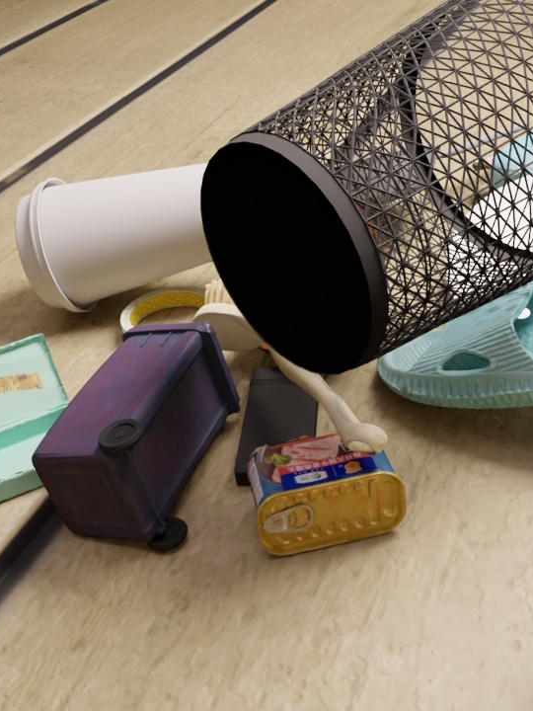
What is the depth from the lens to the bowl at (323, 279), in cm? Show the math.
Opposite edges: (314, 187), (314, 371)
True size across the line of sight ≈ 16.2 cm
Apparent size = 371 − 187 = 184 px
Focal length ≈ 910 px
Depth = focal length × true size / apparent size = 910 × 16.2 / 184 = 80.1 cm
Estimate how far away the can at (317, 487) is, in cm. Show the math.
Opposite edges: (255, 516), (405, 488)
True size across the line of sight ≈ 10.3 cm
Apparent size = √((405 − 255)² + (516 − 488)²) = 153 px
Depth = focal length × true size / apparent size = 910 × 10.3 / 153 = 61.3 cm
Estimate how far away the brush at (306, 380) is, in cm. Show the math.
Opposite edges: (204, 289), (382, 451)
True size across the line of sight ≈ 18.0 cm
Apparent size = √((382 − 204)² + (451 − 289)²) = 241 px
Depth = focal length × true size / apparent size = 910 × 18.0 / 241 = 68.0 cm
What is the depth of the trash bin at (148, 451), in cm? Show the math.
Opposite edges: (184, 323), (93, 537)
True size across the line of sight ≈ 17.0 cm
Apparent size = √((184 − 93)² + (537 − 323)²) = 233 px
Depth = focal length × true size / apparent size = 910 × 17.0 / 233 = 66.4 cm
